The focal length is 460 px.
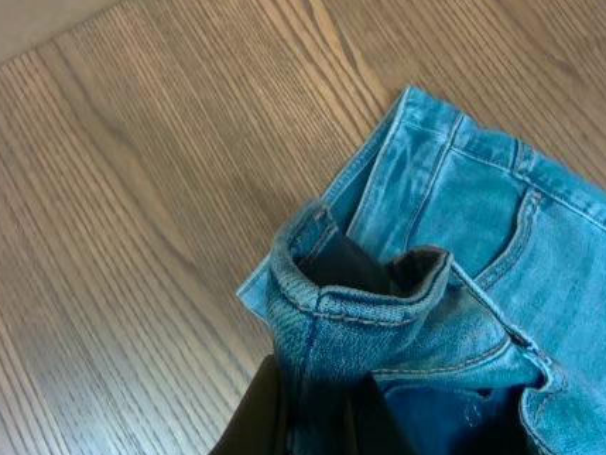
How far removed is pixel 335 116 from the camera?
0.30m

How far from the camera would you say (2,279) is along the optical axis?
0.971 feet

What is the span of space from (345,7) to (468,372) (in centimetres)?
25.0

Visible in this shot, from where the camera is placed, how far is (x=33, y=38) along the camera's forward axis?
0.32 meters

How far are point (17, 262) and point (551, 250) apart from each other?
33.7cm

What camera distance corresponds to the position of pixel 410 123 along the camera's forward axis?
0.29 metres

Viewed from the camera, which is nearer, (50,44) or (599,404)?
(599,404)

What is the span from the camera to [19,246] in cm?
29.8

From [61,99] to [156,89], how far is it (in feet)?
0.21

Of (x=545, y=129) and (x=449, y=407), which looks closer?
(x=449, y=407)

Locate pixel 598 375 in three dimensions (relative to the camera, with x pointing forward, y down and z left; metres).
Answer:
(0.267, 0.088, -0.177)

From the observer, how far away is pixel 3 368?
28.9 centimetres

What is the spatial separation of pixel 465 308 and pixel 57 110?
0.958ft

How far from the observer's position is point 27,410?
0.28 metres

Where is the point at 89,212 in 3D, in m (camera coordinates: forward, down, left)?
(0.300, -0.010, 0.137)

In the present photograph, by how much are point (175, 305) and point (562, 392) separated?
238 millimetres

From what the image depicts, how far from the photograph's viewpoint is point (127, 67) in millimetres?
312

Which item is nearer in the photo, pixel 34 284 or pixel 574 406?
pixel 574 406

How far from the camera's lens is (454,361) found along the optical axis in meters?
0.26

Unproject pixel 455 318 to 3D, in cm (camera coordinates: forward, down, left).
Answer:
(26.5, 5.3, -8.9)

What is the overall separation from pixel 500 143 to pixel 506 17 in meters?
0.09
